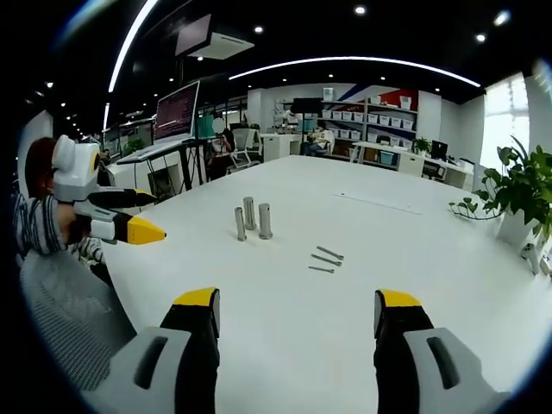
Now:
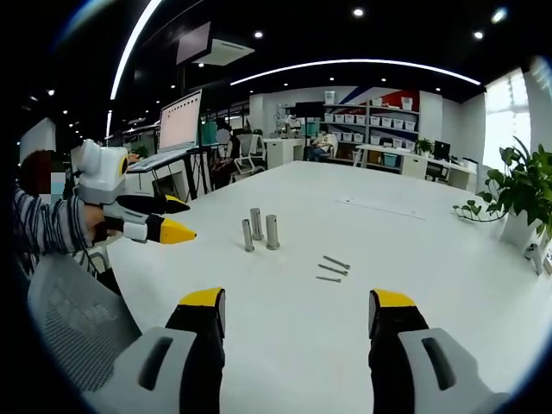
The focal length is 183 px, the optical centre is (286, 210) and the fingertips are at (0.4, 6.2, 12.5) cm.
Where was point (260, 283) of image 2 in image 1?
[253, 272]
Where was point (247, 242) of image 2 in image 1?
[239, 231]
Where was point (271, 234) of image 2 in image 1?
[264, 223]
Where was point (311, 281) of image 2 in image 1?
[305, 272]
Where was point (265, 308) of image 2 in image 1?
[257, 298]
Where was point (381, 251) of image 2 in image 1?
[376, 243]
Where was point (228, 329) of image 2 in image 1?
[222, 328]
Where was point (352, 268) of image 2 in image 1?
[345, 259]
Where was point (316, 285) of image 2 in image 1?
[310, 276]
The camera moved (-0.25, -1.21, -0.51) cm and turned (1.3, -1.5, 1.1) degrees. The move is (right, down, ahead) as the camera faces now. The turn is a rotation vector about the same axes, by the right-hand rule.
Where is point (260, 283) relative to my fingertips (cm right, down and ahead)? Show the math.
Match in image 1: (253, 272)
Lens distortion: small
Corrected for the turn = (253, 272) rotated by (-1.3, 1.5, -1.1) degrees = (259, 277)
Shift in y = 277 − 283 = -6 px, too small to triangulate
Depth ≈ 26.3 cm
Right of the camera ≈ -4.0 cm
Down from the camera ≈ 11.1 cm
From the fingertips = (right, down, depth) − fingertips = (-4.0, 11.1, 26.3) − (0.4, 6.2, 12.5) = (-4.4, 4.9, 13.8) cm
Between the fingers? no
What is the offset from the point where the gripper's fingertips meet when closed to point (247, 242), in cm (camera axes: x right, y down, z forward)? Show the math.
Match in image 1: (239, 231)
Lens distortion: small
Corrected for the turn = (239, 231) rotated by (-1.3, 1.5, -1.1) degrees = (244, 236)
Shift in y = 236 − 242 = -6 px, too small to triangulate
Depth ≈ 33.6 cm
Right of the camera ≈ -7.5 cm
Down from the camera ≈ 6.0 cm
From the fingertips = (right, down, depth) − fingertips = (-7.5, 6.0, 33.6) − (0.4, 6.2, 12.5) = (-7.9, -0.2, 21.1) cm
Between the fingers? no
